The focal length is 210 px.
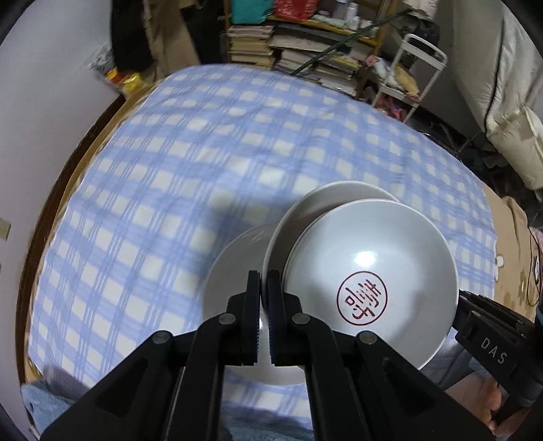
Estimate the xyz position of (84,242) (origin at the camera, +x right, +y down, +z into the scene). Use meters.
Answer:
(-0.286, 0.033, 0.233)

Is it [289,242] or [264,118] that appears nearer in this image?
[289,242]

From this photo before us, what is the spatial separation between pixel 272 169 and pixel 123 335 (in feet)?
1.00

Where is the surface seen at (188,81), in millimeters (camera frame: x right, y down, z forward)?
(-183, -312, 379)

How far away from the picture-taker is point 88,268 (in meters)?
0.22

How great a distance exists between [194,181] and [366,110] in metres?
0.37

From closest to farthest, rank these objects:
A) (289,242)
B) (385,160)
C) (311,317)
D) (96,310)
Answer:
(311,317) < (289,242) < (96,310) < (385,160)

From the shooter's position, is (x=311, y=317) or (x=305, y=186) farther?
(x=305, y=186)

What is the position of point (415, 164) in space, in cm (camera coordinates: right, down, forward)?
(27.8, -10.9, 33.5)

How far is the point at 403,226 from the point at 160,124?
0.38 metres

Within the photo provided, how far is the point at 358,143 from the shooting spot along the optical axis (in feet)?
1.10

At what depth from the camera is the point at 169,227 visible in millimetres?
252

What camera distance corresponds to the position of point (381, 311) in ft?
0.46

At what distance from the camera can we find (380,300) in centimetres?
14.2

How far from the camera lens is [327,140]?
0.32 m

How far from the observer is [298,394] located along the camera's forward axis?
0.20 meters

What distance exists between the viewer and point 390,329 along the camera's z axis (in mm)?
132

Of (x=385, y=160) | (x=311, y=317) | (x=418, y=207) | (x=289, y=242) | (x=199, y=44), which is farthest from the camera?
(x=199, y=44)

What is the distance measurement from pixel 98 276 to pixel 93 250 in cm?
4.1

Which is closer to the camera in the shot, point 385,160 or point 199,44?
point 385,160

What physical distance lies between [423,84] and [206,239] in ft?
4.79

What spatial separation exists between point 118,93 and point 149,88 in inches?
31.03

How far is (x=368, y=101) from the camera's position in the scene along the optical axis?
0.90 metres
